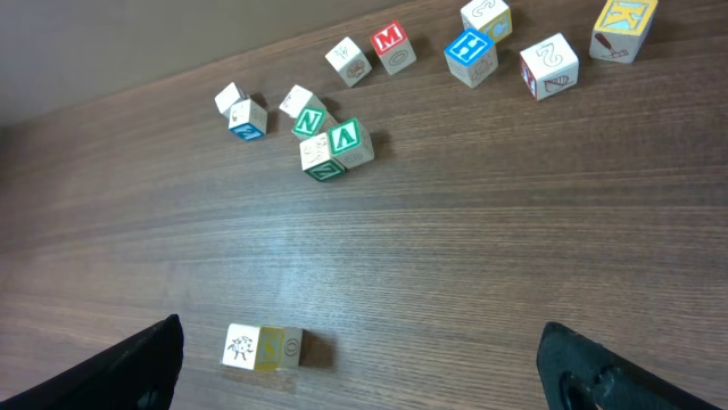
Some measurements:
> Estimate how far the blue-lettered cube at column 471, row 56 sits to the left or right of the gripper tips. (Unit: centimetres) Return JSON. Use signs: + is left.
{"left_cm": -8.9}
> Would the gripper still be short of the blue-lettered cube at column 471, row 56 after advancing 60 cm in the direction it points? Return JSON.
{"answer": false}
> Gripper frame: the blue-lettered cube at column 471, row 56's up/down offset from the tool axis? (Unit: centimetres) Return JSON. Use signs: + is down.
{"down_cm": -5.6}
